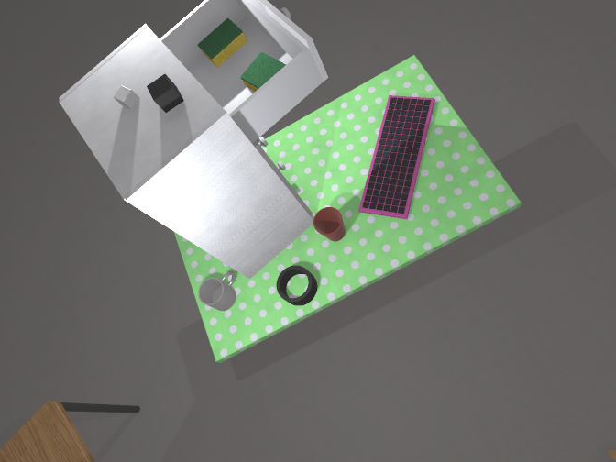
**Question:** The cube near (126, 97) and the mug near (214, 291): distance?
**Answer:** 0.61 metres

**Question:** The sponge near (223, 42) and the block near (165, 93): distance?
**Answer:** 0.26 metres

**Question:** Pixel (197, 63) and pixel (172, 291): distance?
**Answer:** 1.28 metres

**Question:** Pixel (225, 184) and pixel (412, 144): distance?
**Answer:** 0.56 metres

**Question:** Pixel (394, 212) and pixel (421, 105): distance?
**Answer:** 0.32 metres

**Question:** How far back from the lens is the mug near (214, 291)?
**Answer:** 1.36 metres

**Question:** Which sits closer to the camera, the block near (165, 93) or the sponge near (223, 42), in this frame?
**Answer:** the block

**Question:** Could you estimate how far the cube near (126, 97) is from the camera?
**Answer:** 0.92 metres

